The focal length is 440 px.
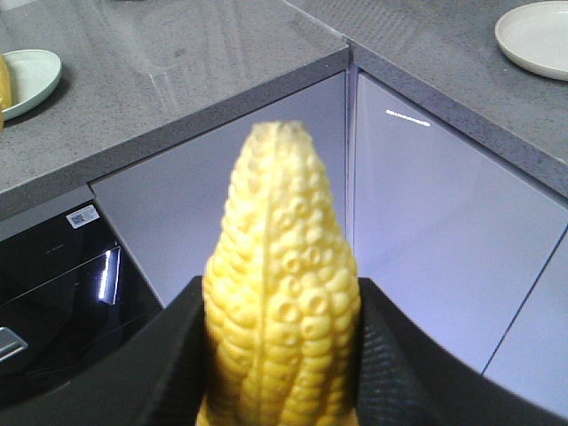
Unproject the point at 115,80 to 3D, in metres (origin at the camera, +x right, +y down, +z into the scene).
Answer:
(-0.282, -0.199, 0.743)

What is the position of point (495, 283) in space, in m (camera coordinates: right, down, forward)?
(0.343, 0.138, 0.724)

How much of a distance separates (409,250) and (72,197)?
0.629m

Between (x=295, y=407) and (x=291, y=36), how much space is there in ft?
2.441

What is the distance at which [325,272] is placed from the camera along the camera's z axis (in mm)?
94

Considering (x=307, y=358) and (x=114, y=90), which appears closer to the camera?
(x=307, y=358)

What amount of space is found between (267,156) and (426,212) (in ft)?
2.410

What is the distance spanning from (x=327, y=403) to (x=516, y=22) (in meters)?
0.733

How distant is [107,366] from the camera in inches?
2.97

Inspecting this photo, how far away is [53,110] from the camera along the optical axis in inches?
27.58

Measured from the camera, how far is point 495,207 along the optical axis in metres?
0.636

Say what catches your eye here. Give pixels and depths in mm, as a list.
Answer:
- green plate [26,75]: 780 mm
- beige plate [538,35]: 652 mm

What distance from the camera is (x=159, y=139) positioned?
65.9cm

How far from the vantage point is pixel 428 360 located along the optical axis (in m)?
0.079

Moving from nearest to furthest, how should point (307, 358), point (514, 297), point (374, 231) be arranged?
point (307, 358) → point (514, 297) → point (374, 231)

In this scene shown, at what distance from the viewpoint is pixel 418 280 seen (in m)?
0.939

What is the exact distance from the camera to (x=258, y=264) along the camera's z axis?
0.300 ft

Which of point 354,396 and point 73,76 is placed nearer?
point 354,396
